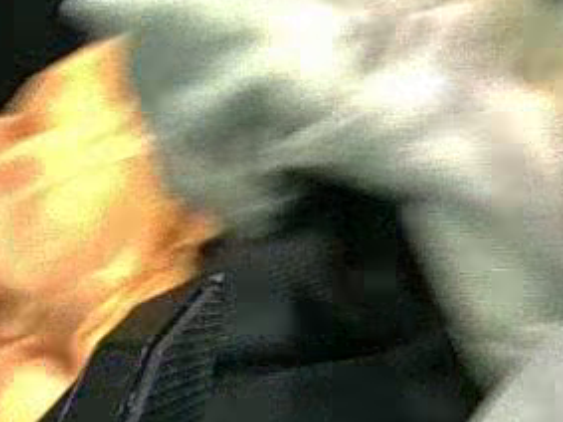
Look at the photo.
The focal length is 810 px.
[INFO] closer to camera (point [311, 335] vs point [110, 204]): point [311, 335]
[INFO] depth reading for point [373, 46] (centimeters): 12.3
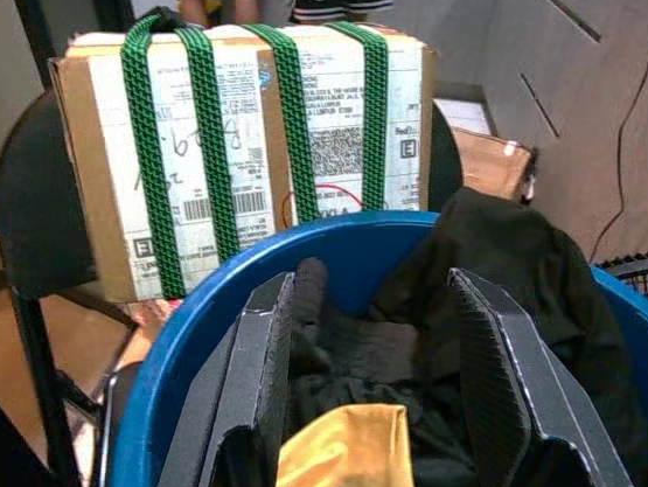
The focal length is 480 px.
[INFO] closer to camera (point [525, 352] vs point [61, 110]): point [525, 352]
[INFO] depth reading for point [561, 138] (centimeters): 107.4
